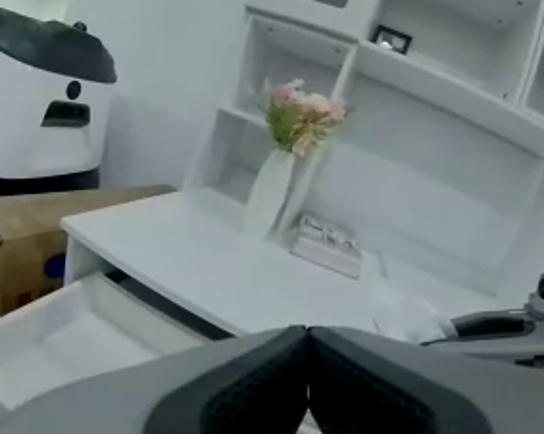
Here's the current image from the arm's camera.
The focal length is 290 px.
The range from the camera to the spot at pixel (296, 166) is 25.6 inches.
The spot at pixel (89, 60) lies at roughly 28.3 inches from the camera.
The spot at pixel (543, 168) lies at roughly 27.7 inches from the camera.
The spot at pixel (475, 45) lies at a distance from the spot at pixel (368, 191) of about 23.9 inches.
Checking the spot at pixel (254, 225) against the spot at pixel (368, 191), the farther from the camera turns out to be the spot at pixel (368, 191).
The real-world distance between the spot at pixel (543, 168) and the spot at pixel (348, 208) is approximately 26.8 inches.
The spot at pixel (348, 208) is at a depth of 36.3 inches.
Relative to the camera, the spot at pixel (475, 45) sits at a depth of 27.3 inches.
